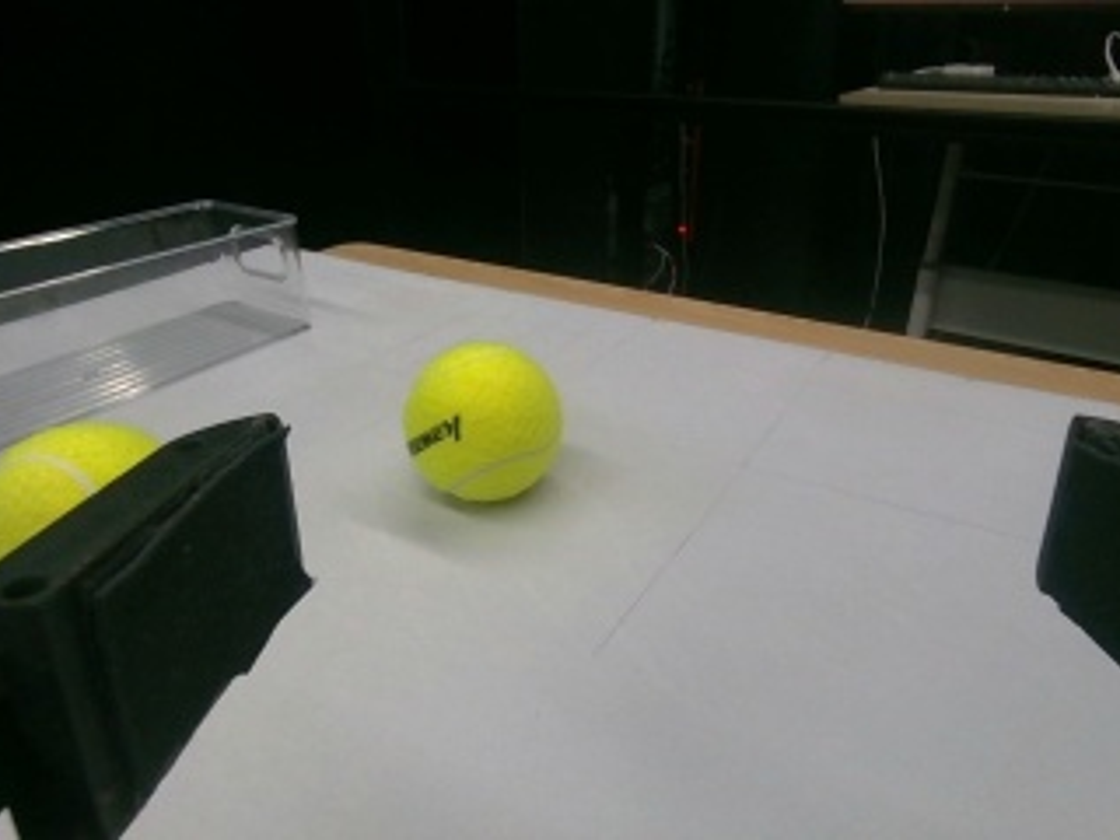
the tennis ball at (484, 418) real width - 2.5 inches
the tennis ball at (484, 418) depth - 11.4 inches
